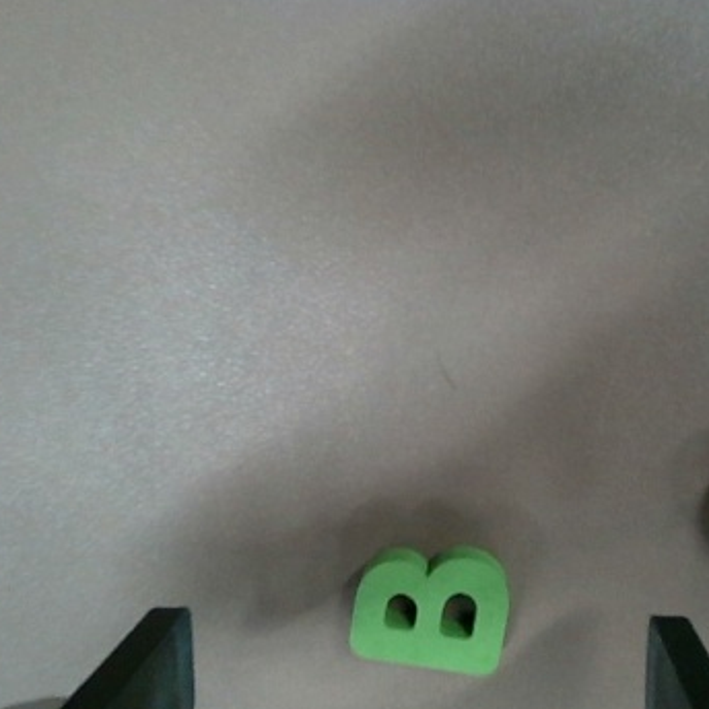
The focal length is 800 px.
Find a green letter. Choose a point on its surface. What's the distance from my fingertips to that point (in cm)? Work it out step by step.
Where the fingertips would meet: at (420, 655), depth ≈ 16.4 cm
Green letter: at (437, 613), depth ≈ 16.3 cm
Ahead = object depth - fingertip depth = 16.3 - 16.4 = -0.1 cm
Right of the fingertips ≈ 0.4 cm
Down from the fingertips ≈ -0.9 cm
Total distance = √(ahead² + right² + down²) = √((-0.1)² + 0.4² + (-0.9)²) = 1.0 cm
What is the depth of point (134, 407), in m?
0.16
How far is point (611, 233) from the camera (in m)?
0.16
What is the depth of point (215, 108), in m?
0.15
